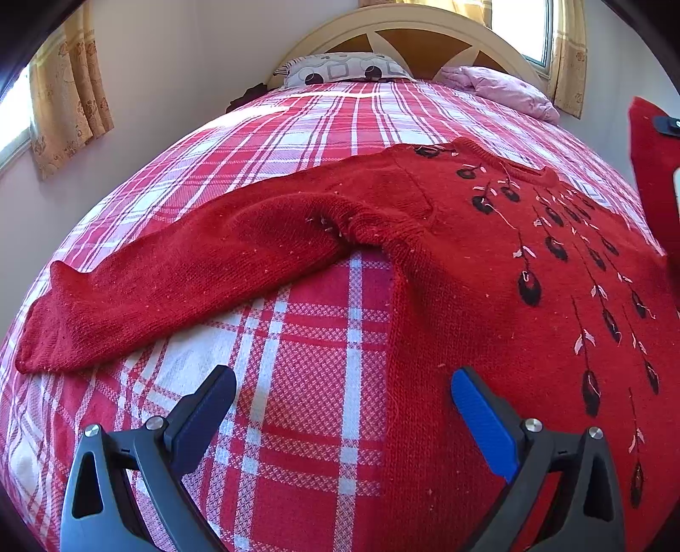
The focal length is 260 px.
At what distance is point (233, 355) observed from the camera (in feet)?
0.399

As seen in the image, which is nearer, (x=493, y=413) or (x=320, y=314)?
(x=493, y=413)

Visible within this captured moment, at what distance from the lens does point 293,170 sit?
0.253 metres

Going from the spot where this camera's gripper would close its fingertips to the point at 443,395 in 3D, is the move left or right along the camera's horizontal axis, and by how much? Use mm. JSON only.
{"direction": "right", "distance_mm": 44}

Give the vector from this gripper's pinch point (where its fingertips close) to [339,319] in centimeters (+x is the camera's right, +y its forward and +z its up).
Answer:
(-0.1, 0.4, 2.1)

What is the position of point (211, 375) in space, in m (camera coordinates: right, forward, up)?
(-0.053, 0.093, -0.034)

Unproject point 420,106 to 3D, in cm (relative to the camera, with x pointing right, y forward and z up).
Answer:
(19.2, 50.5, 45.9)

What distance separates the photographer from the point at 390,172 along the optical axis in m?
0.217

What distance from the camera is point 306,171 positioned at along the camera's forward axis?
0.233 metres

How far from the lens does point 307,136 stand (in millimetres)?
323

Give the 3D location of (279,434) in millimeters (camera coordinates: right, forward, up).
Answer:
(-27, 97, -60)

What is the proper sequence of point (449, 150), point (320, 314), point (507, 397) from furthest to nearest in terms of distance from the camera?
point (449, 150), point (320, 314), point (507, 397)

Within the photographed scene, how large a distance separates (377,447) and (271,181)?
0.737 feet

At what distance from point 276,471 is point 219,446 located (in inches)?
1.13

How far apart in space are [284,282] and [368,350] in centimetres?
6.2

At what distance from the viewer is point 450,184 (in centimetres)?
20.9

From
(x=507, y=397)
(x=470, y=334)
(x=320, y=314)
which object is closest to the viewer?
(x=507, y=397)

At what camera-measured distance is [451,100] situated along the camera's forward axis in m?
0.630

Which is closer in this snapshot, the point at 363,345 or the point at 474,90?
the point at 363,345

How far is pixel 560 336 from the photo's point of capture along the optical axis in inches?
4.41

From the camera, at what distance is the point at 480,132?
374mm

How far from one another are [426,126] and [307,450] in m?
0.453

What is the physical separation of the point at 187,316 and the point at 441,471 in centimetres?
14.7

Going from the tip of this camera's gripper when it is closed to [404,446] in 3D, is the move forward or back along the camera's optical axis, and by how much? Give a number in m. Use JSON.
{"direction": "back", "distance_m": 0.042}

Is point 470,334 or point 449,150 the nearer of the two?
point 470,334

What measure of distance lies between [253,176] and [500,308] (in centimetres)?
25.6

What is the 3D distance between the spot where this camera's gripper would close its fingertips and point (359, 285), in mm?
44
